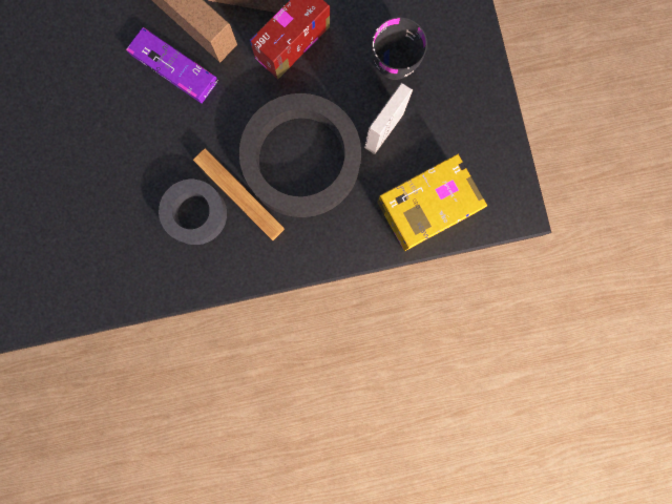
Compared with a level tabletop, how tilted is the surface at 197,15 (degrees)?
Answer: Around 0°
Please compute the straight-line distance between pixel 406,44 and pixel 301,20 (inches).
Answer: Around 3.8 inches
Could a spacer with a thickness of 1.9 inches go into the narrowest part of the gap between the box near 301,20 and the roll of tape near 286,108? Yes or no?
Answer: No
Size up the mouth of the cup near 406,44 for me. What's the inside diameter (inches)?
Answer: Around 1.7 inches
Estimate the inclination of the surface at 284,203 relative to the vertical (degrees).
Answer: Around 89°
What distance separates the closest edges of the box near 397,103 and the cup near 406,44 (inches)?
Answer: Around 0.7 inches
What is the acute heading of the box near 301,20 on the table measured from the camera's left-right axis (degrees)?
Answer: Around 47°
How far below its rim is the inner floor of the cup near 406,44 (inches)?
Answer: Around 1.6 inches
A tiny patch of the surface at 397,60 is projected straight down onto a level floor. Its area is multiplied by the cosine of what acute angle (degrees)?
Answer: Around 0°
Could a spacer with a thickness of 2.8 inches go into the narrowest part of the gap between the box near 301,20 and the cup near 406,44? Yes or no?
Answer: No
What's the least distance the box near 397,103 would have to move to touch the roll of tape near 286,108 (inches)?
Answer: Around 0.2 inches
